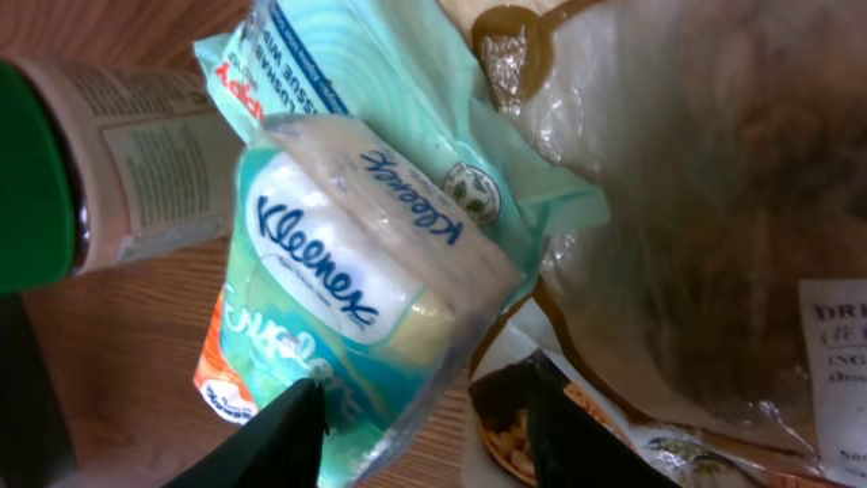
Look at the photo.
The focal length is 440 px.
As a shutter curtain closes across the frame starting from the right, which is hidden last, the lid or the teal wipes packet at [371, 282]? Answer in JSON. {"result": "the lid"}
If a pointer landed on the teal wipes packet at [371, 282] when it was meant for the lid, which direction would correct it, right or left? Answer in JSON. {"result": "left"}
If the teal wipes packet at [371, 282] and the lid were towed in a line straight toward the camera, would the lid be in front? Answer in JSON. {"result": "no"}
